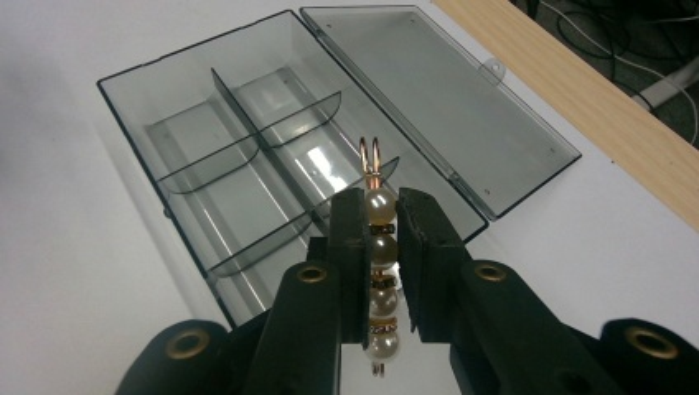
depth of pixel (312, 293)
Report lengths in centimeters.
6.6 centimetres
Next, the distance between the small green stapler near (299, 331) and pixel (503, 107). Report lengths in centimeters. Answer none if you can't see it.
none
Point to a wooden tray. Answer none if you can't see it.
none
